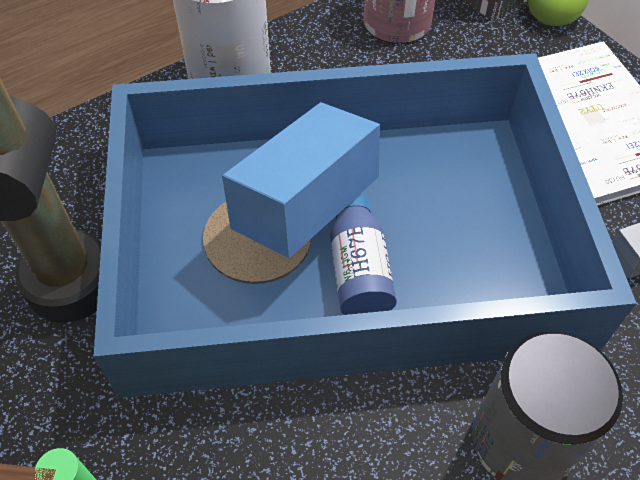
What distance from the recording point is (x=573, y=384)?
445 millimetres

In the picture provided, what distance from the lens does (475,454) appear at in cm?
53.1

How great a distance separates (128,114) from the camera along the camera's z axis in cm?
62.9

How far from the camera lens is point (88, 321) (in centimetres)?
59.1

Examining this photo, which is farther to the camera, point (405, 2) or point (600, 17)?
point (600, 17)

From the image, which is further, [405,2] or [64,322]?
[405,2]

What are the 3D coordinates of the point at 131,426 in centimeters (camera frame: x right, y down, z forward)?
(-14.0, 13.9, 54.2)

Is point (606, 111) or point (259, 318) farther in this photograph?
point (606, 111)

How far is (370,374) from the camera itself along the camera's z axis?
1.856 feet

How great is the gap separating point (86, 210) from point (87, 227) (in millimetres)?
19

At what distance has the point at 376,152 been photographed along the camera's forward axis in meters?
0.606

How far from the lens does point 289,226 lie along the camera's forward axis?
539mm

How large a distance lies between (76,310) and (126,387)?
8.1 cm

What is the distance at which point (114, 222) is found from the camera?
0.554 meters

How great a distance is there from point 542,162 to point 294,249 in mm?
239

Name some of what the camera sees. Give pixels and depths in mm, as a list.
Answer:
- bottle [361, 261]: 568 mm
- can [546, 408]: 436 mm

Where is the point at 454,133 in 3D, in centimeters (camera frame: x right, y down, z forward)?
(13.0, -10.3, 70.2)

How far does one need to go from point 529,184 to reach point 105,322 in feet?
1.289
